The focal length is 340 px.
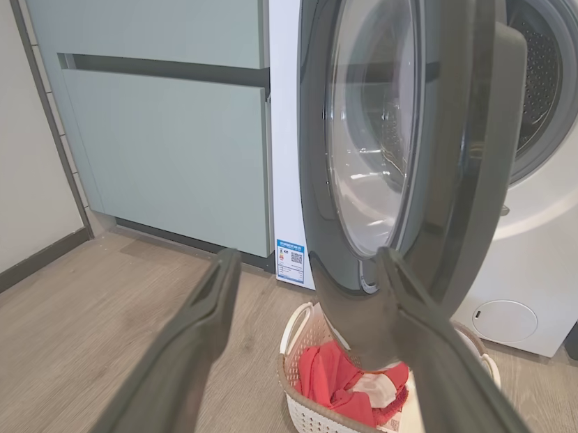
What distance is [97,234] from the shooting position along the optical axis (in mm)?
1056

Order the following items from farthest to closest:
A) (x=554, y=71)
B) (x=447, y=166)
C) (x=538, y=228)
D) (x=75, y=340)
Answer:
1. (x=75, y=340)
2. (x=538, y=228)
3. (x=554, y=71)
4. (x=447, y=166)

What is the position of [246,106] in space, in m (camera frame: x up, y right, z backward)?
(0.199, -0.076, -0.634)

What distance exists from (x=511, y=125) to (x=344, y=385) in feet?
1.607

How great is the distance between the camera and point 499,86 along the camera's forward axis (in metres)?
0.122

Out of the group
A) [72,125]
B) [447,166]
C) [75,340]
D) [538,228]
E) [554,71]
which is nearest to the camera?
[447,166]

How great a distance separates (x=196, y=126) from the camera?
706mm

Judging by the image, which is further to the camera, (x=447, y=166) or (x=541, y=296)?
(x=541, y=296)

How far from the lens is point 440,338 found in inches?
2.69

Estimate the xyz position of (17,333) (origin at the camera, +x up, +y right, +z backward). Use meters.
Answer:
(-0.246, -0.566, -0.745)

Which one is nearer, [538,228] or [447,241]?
[447,241]

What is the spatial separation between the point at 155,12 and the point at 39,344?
26.90 inches

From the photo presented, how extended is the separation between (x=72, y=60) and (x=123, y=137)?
187 mm

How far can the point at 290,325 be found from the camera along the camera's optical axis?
52.8cm

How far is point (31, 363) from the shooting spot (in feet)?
2.244

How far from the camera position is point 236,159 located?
2.318 ft

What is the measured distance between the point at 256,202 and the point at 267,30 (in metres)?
0.329

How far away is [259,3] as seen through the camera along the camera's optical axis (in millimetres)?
531

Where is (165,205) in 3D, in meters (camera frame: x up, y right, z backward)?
(0.026, -0.300, -0.871)

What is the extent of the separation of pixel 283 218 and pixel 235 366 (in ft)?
0.992

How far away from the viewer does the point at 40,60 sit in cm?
81.1

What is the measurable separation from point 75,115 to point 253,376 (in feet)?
2.365

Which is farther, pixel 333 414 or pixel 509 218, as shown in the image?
pixel 509 218
